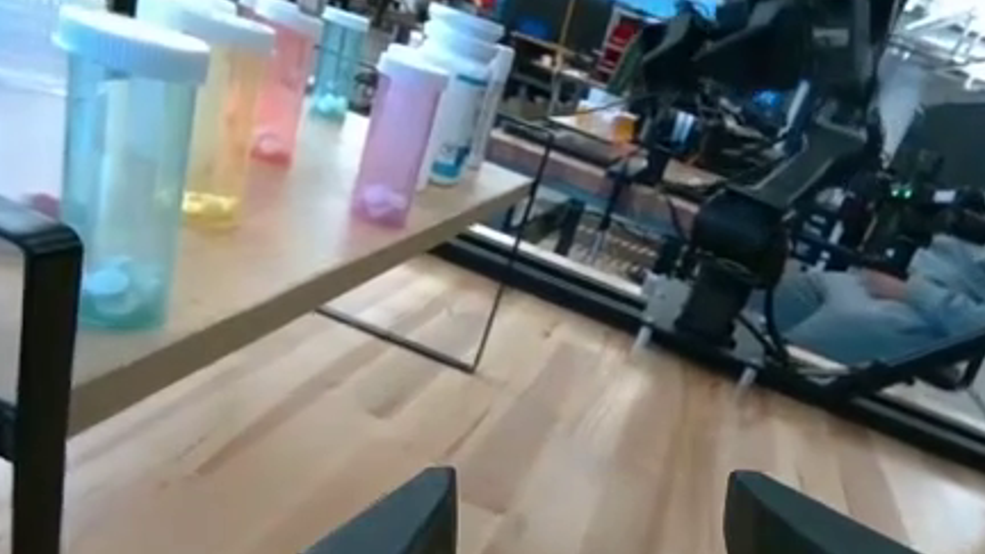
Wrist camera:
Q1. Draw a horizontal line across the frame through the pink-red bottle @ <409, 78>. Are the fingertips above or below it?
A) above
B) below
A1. B) below

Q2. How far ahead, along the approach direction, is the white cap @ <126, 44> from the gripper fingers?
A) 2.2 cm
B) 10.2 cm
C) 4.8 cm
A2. C) 4.8 cm

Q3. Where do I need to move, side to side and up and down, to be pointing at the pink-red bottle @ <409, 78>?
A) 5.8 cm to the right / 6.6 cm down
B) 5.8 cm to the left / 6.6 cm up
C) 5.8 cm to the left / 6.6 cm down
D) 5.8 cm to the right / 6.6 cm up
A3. B) 5.8 cm to the left / 6.6 cm up

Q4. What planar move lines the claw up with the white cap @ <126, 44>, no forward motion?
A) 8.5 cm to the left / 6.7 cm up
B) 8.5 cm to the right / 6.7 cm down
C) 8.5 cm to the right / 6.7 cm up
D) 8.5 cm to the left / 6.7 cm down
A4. A) 8.5 cm to the left / 6.7 cm up

